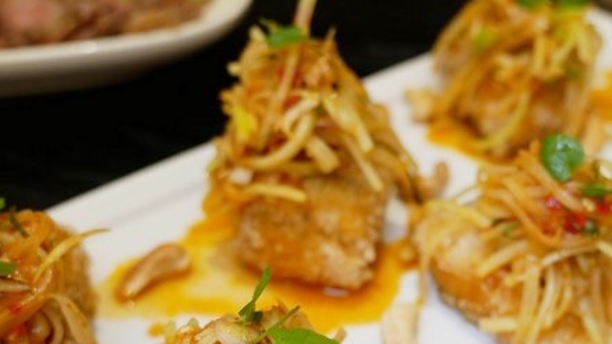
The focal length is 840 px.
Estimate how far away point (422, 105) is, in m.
0.353
